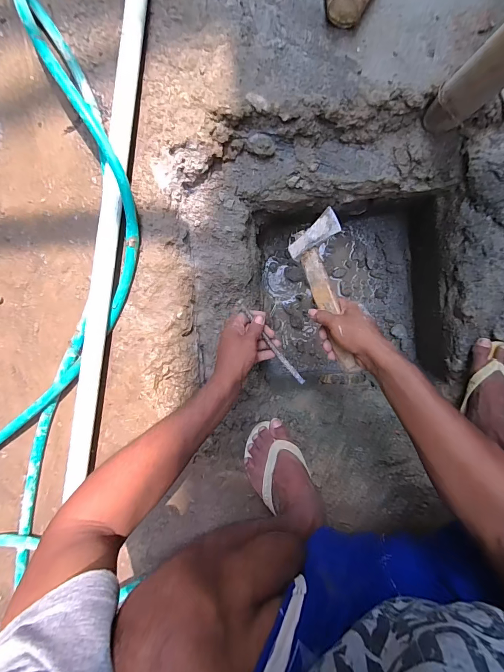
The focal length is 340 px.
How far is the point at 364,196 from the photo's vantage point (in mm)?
657

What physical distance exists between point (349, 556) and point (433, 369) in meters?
0.511

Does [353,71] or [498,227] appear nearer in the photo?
[353,71]

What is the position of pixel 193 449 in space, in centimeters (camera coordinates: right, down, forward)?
(-7.7, 14.8, 46.4)

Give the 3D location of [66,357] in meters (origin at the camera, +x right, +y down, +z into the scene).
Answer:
(-0.330, 0.035, 0.620)

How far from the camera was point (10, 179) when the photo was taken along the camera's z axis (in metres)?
0.603

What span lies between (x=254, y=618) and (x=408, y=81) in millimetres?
728

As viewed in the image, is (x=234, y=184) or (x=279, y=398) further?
(x=279, y=398)

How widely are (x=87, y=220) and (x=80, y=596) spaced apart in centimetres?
54.5

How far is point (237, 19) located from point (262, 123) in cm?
16.2

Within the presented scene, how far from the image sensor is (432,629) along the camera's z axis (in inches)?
9.67

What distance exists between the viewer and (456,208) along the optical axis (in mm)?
619

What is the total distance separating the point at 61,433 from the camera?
65.9 centimetres

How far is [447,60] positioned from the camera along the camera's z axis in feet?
1.647

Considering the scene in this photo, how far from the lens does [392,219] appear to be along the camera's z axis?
0.832 m

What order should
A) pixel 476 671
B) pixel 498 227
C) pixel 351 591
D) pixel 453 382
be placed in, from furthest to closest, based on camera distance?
pixel 453 382 → pixel 498 227 → pixel 351 591 → pixel 476 671

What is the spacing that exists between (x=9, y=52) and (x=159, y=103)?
282mm

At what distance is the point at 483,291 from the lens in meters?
0.625

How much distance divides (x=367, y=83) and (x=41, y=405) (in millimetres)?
790

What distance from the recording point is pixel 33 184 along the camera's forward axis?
0.601 meters

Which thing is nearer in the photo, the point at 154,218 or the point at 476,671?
the point at 476,671

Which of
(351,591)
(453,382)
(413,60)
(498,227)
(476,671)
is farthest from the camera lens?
(453,382)

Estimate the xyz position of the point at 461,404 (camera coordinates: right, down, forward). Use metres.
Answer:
(0.407, 0.129, 0.641)
